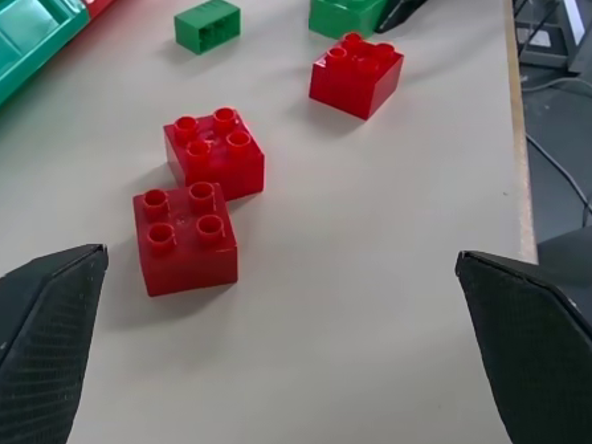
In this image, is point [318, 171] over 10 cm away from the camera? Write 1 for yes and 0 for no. 1
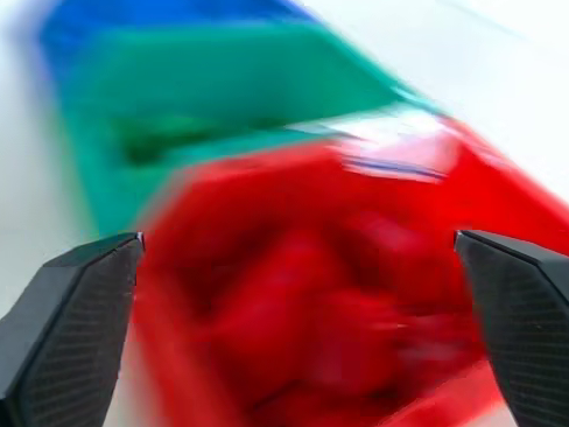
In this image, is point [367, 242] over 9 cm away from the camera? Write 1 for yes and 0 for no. 1
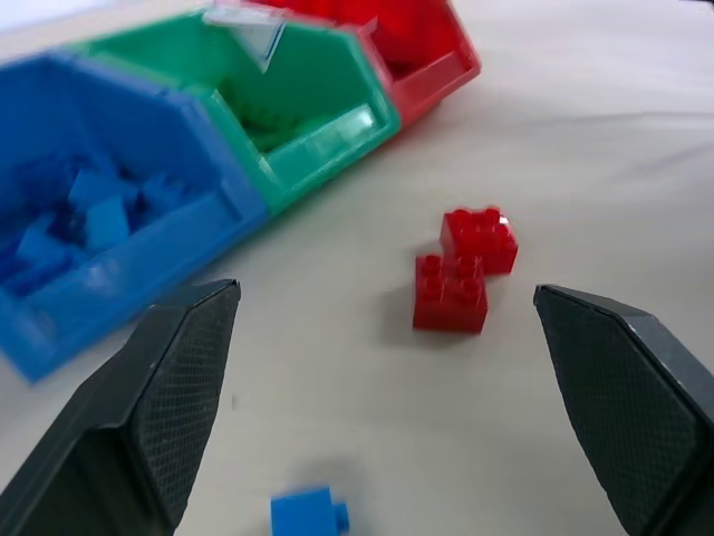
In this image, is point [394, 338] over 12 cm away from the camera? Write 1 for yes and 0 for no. 1
